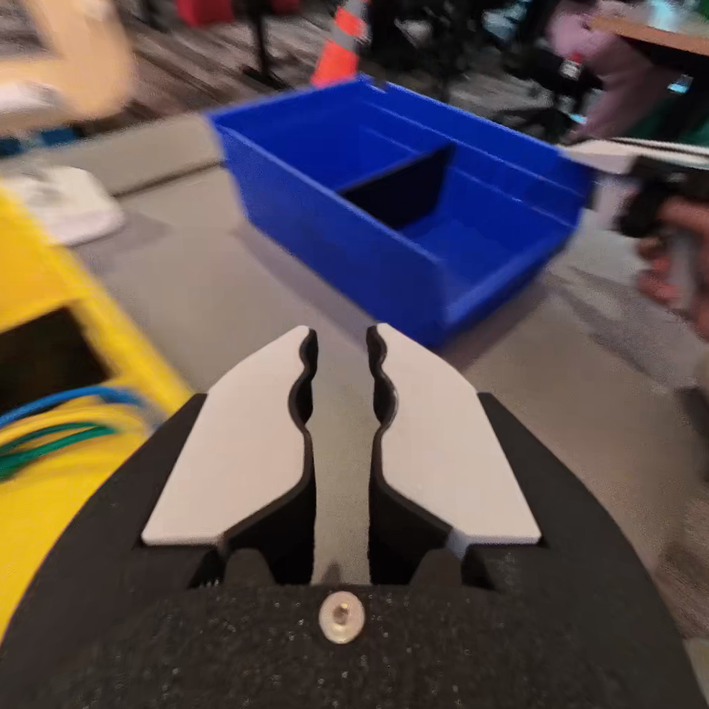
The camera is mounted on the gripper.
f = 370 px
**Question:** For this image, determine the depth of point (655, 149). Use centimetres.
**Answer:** Roughly 28.1 centimetres.

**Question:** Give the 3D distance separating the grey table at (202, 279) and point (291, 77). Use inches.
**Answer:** Roughly 119.4 inches.

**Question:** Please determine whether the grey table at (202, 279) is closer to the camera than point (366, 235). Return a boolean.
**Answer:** False

